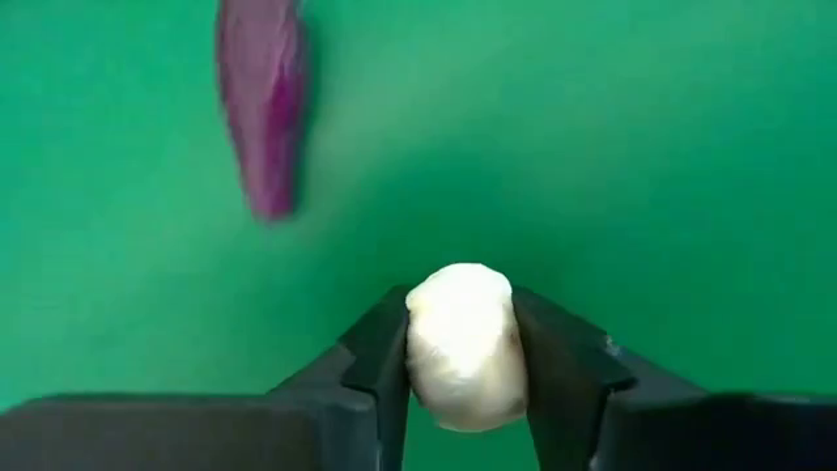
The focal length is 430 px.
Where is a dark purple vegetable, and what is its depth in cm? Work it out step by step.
Location: (262, 106)
Endpoints: (225, 110), (306, 110)
Size in the image = 306 - 225 = 81 px
Actual size ~ 2.0 cm
Depth = focal length * actual size / size in the image = 430 * 2.0 / 81 = 10.6 cm
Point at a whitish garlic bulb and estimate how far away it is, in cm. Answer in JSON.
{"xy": [466, 347], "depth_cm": 8.7}
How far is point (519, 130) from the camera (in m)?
0.122
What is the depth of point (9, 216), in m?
0.120
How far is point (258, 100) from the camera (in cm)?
10.2
